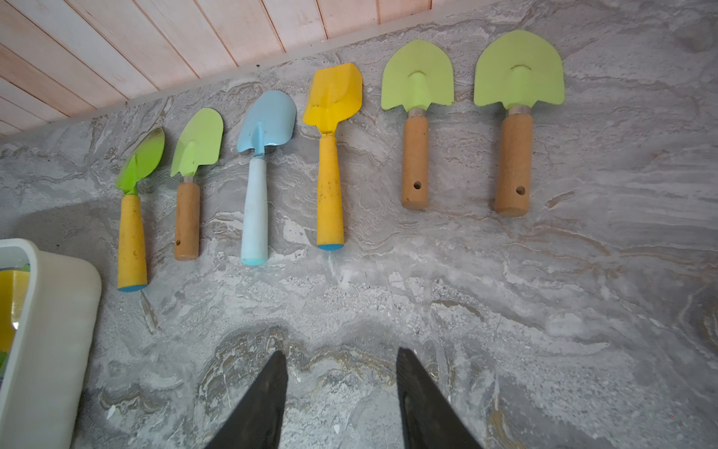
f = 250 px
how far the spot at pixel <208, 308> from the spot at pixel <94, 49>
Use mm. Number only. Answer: 374
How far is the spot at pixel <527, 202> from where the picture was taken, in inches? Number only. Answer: 7.8
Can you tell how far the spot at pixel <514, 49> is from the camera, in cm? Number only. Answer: 24.5
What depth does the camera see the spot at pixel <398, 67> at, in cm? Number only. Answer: 27.0
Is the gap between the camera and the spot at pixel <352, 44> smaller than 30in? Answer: Yes.
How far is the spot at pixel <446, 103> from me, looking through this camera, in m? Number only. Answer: 0.245
